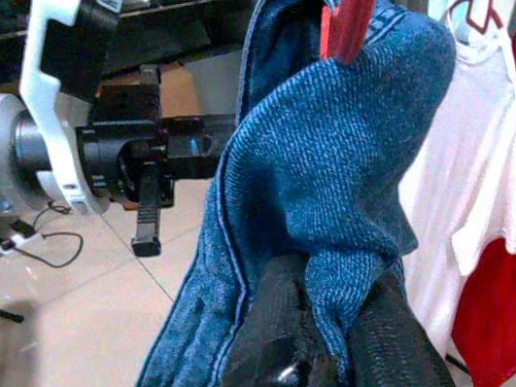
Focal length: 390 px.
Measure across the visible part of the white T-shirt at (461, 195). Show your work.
Real size ≈ 43.5 cm
Edges: (453, 322), (472, 46)
Size in pixels = √((472 − 453)² + (322 − 46)²) = 277 px
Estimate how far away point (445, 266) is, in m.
0.63
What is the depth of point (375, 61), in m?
0.07
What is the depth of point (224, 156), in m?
0.08
